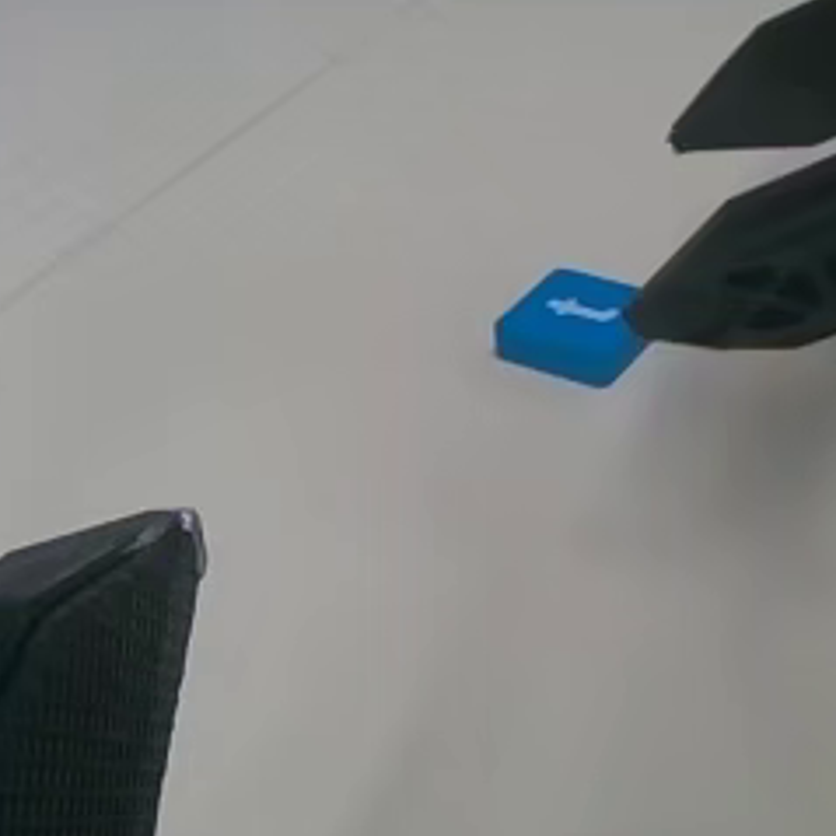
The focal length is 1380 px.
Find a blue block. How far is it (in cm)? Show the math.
Location: (571, 334)
Edge pixels: (512, 311), (644, 344)
Size in pixels = √((644 − 512)² + (344 − 311)²) = 136 px
True size ≈ 3.3 cm
Distance from the camera = focal length × true size / size in pixels = 1380 × 3.3 / 136 = 33.5 cm
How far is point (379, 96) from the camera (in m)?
0.46
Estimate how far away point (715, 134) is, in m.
0.29
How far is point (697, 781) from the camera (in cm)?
22.2
